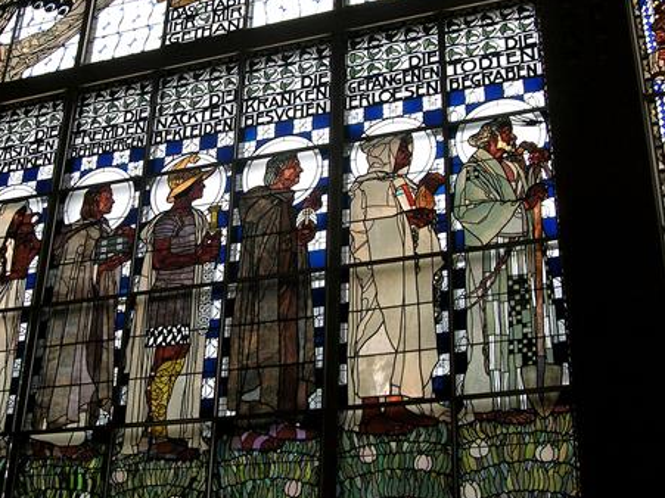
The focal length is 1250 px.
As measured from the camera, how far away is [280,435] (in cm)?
573

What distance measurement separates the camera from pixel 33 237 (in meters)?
6.80

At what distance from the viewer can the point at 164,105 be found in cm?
690

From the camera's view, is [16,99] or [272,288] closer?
[272,288]

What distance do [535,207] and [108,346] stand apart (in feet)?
7.29

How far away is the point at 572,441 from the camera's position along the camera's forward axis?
5278 mm

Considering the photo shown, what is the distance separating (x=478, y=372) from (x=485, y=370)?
0.03m

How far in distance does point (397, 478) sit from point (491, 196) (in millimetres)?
1394

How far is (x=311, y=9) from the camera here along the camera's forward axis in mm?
6886

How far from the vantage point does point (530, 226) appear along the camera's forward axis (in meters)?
5.78

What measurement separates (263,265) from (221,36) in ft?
5.10

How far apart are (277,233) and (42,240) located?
4.68 ft

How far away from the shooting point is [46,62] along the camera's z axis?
744cm

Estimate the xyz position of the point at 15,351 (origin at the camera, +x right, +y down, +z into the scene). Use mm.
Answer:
(-1652, 536, 6443)

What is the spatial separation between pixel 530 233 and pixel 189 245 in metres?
1.73

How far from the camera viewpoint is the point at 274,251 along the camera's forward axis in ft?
20.2

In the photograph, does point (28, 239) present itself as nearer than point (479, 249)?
No

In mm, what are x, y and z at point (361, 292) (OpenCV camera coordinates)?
(138, 205, 5922)

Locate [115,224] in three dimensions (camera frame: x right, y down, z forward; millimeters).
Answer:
(-1156, -128, 6598)

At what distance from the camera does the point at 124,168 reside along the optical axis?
677cm
